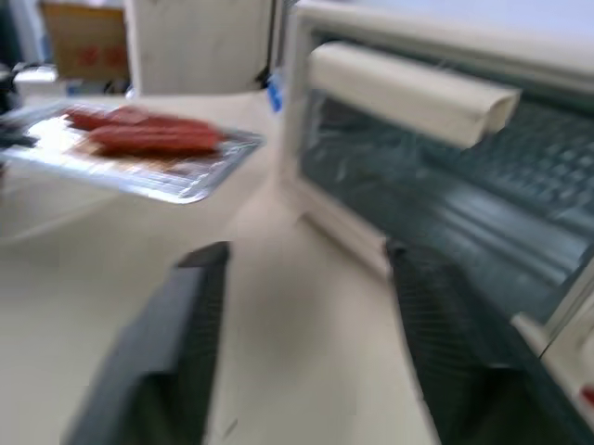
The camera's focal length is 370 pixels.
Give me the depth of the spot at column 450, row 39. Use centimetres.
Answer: Its depth is about 21.2 centimetres.
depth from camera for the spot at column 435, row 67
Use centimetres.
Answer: 23.7 centimetres, roughly.
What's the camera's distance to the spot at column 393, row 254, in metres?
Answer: The camera is 0.094 metres from the spot at column 393, row 254.
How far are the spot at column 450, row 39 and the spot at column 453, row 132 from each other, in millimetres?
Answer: It comes to 65 millimetres.
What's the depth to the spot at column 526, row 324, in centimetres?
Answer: Depth: 22.8 centimetres.
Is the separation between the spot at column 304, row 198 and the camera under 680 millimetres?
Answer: Yep.
